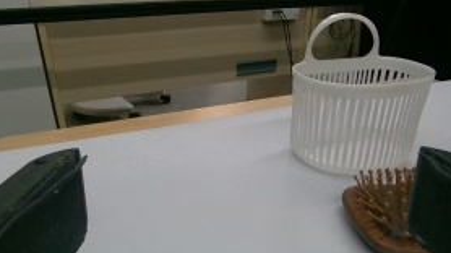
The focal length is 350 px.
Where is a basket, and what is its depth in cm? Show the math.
Position in the image: (360, 94)
Edges: (294, 79), (419, 115)
Span in the image = sqrt((419 - 294)**2 + (115 - 79)**2) = 130 px
Actual span ~ 11.8 cm
Depth = focal length * actual span / span in the image = 350 * 11.8 / 130 = 31.8 cm
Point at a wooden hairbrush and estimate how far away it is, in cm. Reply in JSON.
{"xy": [375, 200], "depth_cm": 27.8}
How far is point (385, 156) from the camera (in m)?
0.327
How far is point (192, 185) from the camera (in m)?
0.331
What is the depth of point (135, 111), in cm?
209.1
